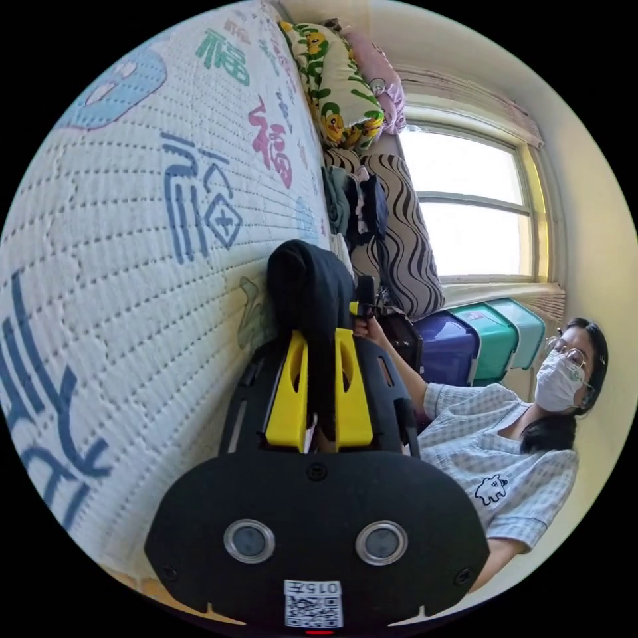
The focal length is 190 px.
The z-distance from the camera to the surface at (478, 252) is 135.4cm.
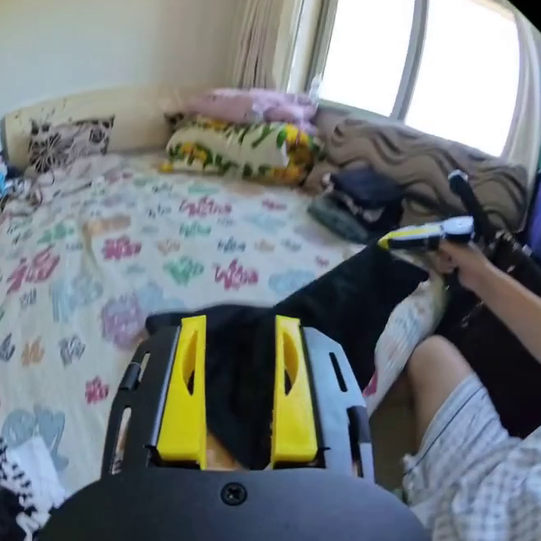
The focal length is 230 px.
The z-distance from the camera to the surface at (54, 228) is 69.3cm.
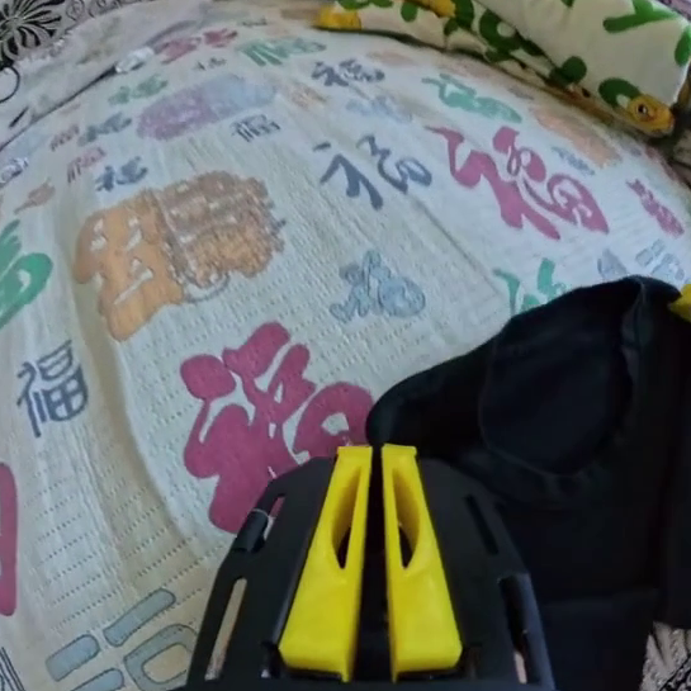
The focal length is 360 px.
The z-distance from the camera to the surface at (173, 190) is 34.2cm.
